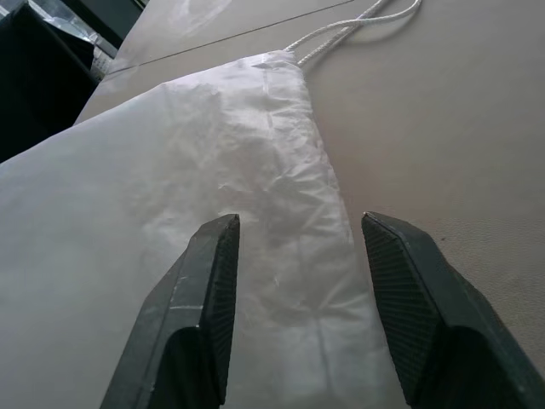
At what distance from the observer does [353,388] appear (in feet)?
0.27

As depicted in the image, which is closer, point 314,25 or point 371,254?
point 371,254

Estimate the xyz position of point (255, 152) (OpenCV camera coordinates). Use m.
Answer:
(-0.006, -0.021, 0.130)

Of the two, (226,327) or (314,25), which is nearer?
(226,327)

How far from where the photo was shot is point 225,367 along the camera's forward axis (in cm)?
7.0

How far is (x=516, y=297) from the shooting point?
0.10 metres

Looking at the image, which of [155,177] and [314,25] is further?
[314,25]

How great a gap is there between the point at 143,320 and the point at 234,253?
29 mm

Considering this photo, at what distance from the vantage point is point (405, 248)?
0.239ft

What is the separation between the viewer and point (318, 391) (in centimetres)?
8.5

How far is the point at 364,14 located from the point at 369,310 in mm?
184

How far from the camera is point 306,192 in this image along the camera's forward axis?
0.397 ft

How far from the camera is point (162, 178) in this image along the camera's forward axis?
14.5 centimetres

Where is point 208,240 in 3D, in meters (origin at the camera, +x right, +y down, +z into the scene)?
(-0.015, 0.008, 0.078)

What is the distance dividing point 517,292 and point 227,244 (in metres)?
0.09

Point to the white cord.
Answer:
(341, 33)

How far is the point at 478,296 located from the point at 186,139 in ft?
0.40

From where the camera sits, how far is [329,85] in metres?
0.19
